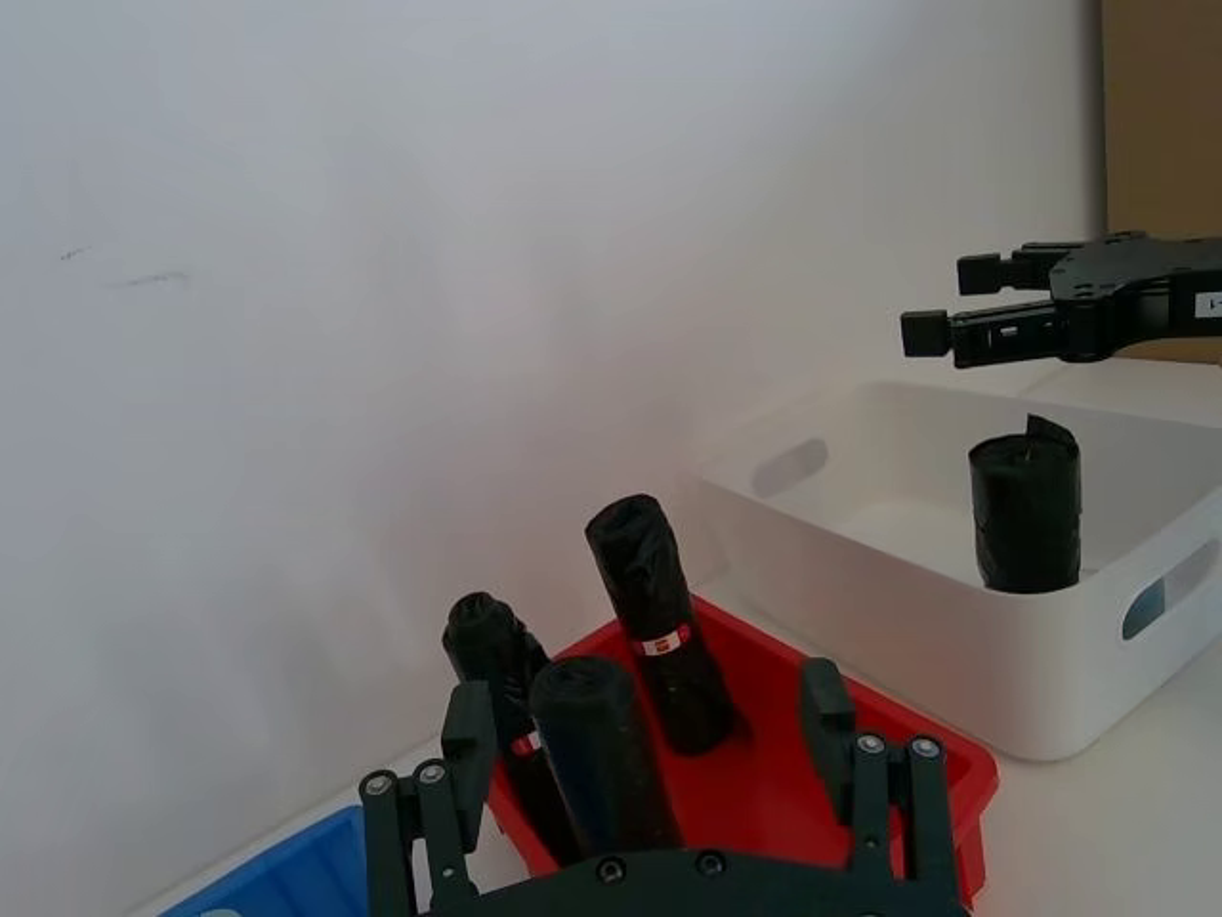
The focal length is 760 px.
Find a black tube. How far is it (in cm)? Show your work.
Location: (587, 711)
Edges: (555, 773), (649, 743)
Apparent size = √((649 - 555)² + (773 - 743)²) = 99 px
True size ≈ 3.7 cm
Distance from the camera = focal length · true size / apparent size = 760 · 3.7 / 99 = 28.4 cm
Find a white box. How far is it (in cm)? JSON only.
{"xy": [837, 511], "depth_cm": 62.8}
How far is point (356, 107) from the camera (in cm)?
45.4
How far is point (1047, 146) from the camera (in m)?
0.766
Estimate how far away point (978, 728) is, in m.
0.402
